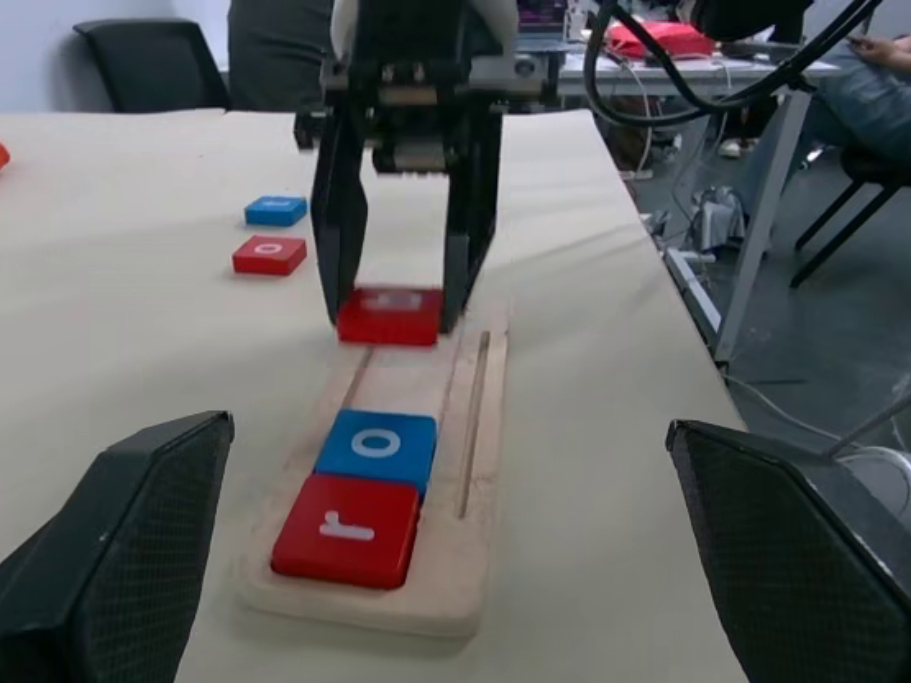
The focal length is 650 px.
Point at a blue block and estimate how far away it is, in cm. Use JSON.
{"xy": [384, 447], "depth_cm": 18.8}
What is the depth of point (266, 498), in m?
0.18
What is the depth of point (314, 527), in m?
0.16
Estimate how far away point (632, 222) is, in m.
0.40
